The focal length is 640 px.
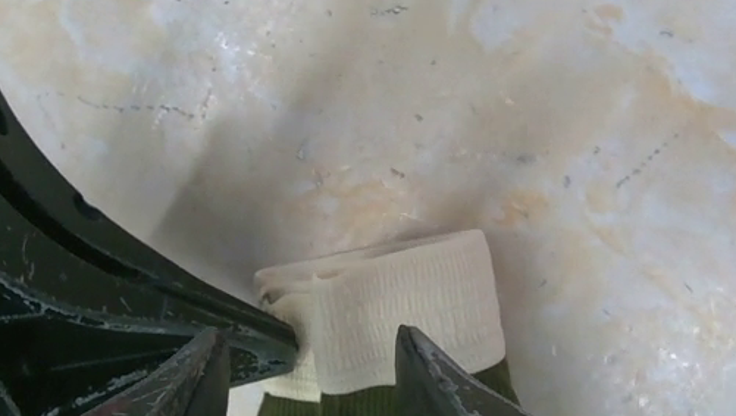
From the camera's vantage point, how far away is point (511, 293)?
7.74 inches

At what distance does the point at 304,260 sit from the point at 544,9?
10.5 centimetres

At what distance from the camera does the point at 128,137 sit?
0.750ft

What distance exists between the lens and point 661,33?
0.598ft

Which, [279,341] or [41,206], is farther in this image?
[279,341]

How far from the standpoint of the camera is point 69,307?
0.449ft

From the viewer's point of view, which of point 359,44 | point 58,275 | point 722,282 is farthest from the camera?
point 359,44

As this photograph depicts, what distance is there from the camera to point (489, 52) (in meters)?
0.194

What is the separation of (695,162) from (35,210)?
17.2 cm

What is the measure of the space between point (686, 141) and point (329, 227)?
4.24 inches

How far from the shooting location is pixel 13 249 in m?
0.127

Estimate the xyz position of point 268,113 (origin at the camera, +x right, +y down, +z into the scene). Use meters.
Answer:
(-0.034, -0.031, 0.214)

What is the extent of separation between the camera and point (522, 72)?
19.2cm

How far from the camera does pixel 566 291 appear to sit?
0.192 m

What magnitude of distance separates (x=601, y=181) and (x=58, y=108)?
0.193 m

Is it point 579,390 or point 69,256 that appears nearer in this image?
point 69,256

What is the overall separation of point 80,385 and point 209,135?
0.095m

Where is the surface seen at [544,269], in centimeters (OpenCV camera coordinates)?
(5.3, 1.9, 19.4)

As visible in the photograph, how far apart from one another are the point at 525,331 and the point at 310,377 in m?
0.069

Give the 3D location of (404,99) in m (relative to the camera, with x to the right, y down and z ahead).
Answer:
(0.011, -0.034, 0.202)

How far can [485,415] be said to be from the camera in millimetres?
92

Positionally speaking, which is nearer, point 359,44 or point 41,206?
point 41,206

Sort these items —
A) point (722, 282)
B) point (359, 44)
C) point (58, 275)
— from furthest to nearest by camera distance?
point (359, 44), point (722, 282), point (58, 275)
